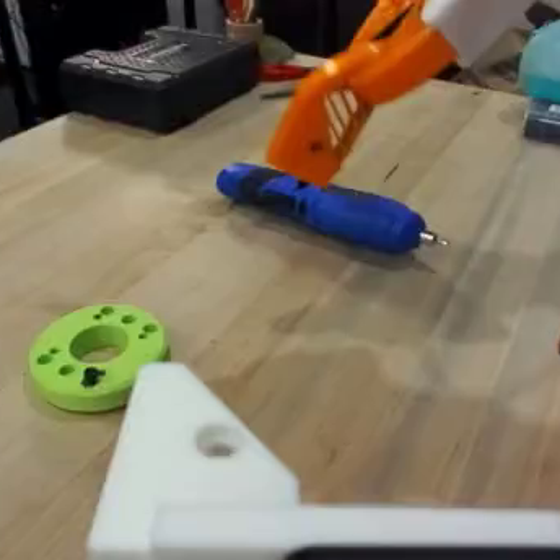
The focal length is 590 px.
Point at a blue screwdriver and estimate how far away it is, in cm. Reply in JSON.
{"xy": [318, 204], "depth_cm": 52.2}
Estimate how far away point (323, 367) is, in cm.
41.0
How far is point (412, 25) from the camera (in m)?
0.277
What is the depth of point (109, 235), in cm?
53.7
